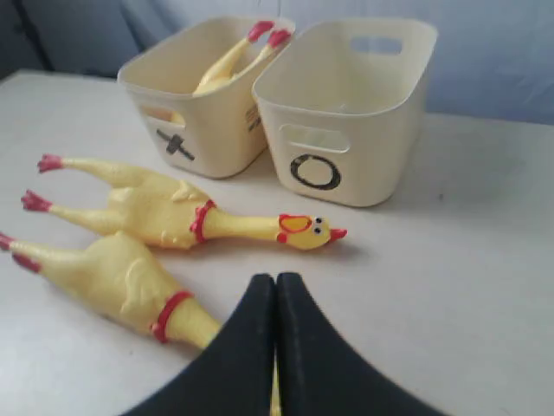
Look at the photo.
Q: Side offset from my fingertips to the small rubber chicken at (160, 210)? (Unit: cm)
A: left 12.5 cm
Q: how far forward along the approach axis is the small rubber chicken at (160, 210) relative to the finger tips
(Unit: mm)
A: 344 mm
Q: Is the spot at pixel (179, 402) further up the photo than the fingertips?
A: no
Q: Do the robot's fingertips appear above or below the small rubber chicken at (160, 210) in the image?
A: below
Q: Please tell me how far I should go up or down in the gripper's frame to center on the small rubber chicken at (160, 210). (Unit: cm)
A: down 11.8 cm
